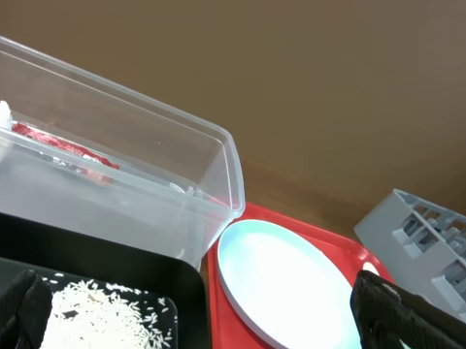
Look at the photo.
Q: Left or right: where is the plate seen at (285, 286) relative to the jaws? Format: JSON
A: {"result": "right"}
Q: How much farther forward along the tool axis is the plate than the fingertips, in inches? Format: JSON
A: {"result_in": 8.0}
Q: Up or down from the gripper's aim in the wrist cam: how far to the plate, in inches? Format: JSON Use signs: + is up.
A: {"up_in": -8.2}
